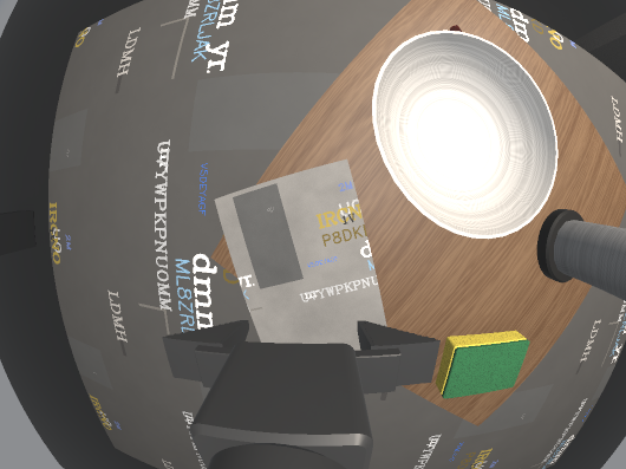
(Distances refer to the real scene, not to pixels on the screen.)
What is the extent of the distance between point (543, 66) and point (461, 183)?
231mm

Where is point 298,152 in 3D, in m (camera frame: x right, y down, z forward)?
(-0.014, -0.078, 0.250)

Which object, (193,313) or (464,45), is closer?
(464,45)

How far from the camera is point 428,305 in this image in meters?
0.258

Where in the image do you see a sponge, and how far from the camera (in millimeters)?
(481,363), 228 millimeters

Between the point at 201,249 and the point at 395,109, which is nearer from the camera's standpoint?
the point at 395,109

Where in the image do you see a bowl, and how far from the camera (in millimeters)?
[464,134], 229 millimeters

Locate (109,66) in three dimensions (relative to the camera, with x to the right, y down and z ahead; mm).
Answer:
(-287, -243, 251)

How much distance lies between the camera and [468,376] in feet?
0.758

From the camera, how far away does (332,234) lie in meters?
0.243

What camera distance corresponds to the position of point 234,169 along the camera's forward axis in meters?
0.256

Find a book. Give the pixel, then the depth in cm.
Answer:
(304, 256), 24.8 cm

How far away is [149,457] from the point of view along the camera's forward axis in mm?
341

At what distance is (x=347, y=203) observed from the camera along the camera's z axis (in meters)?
0.239

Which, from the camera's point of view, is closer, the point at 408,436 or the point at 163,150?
the point at 163,150

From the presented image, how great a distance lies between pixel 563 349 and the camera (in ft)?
0.818

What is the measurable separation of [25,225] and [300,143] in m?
2.064

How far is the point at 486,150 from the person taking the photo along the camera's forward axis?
229mm

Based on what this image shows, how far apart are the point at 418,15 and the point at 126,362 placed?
1.964 feet

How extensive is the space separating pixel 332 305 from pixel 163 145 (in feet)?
0.827
